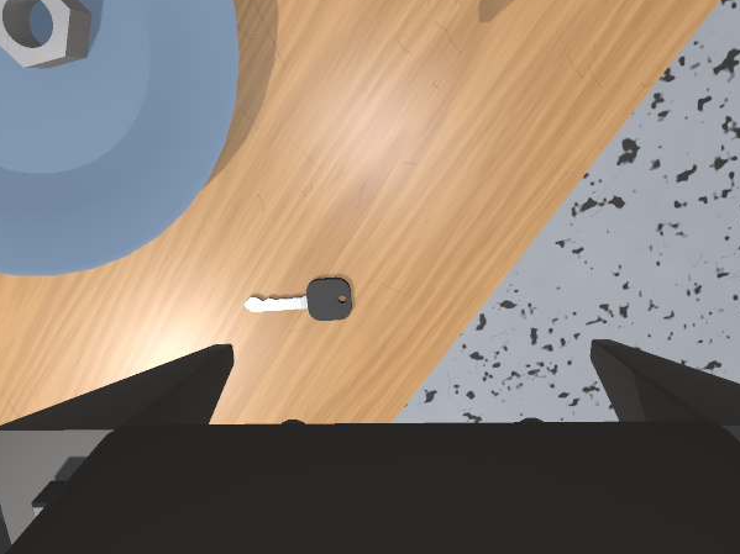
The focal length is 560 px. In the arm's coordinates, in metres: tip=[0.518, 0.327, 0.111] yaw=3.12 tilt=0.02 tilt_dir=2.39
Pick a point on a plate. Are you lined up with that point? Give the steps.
Plate: at (111, 114)
Spot straight below the gripper: (404, 223)
Error right in the image ~ -0.130 m
Error up in the image ~ 0.055 m
Image right, in the arm's axes = (cos(yaw), sin(yaw)) = (cos(3.12), sin(3.12)) = (-1.000, 0.022)
Image up, in the arm's axes = (-sin(yaw), cos(yaw)) = (-0.022, -1.000)
Move = error right * image right + error up * image up = -0.130 * (-1.000, 0.022) + 0.055 * (-0.022, -1.000) = (0.129, -0.058) m
Goal = tip + move = (0.518, 0.327) + (0.129, -0.058) = (0.647, 0.269) m
Length of the move = sqrt(0.129**2 + (-0.058)**2) = 0.141 m
Lined up (within 0.02 m)? 0.141 >= 0.02, so no
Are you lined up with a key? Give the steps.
Key: at (314, 300)
Spot straight below the gripper: (404, 223)
Error right in the image ~ -0.046 m
Error up in the image ~ -0.038 m
Image right, in the arm's axes = (cos(yaw), sin(yaw)) = (cos(3.12), sin(3.12)) = (-1.000, 0.022)
Image up, in the arm's axes = (-sin(yaw), cos(yaw)) = (-0.022, -1.000)
Move = error right * image right + error up * image up = -0.046 * (-1.000, 0.022) + (-0.038) * (-0.022, -1.000) = (0.047, 0.037) m
Goal = tip + move = (0.518, 0.327) + (0.047, 0.037) = (0.565, 0.364) m
Length of the move = sqrt(0.047**2 + 0.037**2) = 0.060 m
Lined up (within 0.02 m)? 0.060 >= 0.02, so no
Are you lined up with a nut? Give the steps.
Nut: at (16, 22)
Spot straight below the gripper: (404, 223)
Error right in the image ~ -0.160 m
Error up in the image ~ 0.094 m
Image right, in the arm's axes = (cos(yaw), sin(yaw)) = (cos(3.12), sin(3.12)) = (-1.000, 0.022)
Image up, in the arm's axes = (-sin(yaw), cos(yaw)) = (-0.022, -1.000)
Move = error right * image right + error up * image up = -0.160 * (-1.000, 0.022) + 0.094 * (-0.022, -1.000) = (0.158, -0.098) m
Goal = tip + move = (0.518, 0.327) + (0.158, -0.098) = (0.676, 0.229) m
Length of the move = sqrt(0.158**2 + (-0.098)**2) = 0.186 m
Lined up (within 0.02 m)? 0.186 >= 0.02, so no
